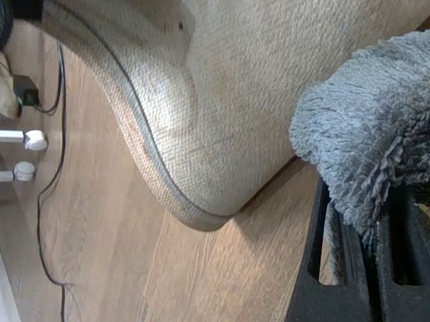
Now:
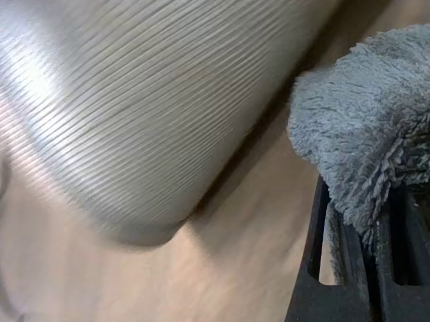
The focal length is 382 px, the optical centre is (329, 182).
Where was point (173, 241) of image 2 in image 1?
[221, 229]
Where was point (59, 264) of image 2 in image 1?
[109, 240]
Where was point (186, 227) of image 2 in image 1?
[231, 218]
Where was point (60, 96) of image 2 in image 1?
[178, 125]
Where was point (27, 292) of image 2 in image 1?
[73, 263]
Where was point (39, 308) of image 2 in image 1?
[84, 277]
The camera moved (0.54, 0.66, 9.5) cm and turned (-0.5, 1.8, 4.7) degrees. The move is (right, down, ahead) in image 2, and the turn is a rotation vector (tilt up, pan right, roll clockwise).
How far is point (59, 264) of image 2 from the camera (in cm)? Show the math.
Match in image 1: (109, 240)
Lens distortion: small
Without the rotation = (109, 240) rotated by (0.5, -1.8, -4.7) degrees = (99, 256)
Shift in x = 99 - 59 = 40 px
Pixels from centre = 99 - 329 = -230 px
Depth = (focal length × move right - pixels from centre × move ahead) / shift = (382 × 0.54 - (-230) × 9.5) / 40 = (206.28 - (-2185)) / 40 = 2391.28 / 40 = 59.8 cm
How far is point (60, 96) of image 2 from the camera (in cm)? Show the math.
Match in image 1: (178, 125)
Lens distortion: too large to triangulate
Depth by eye ≈ 18.0 cm
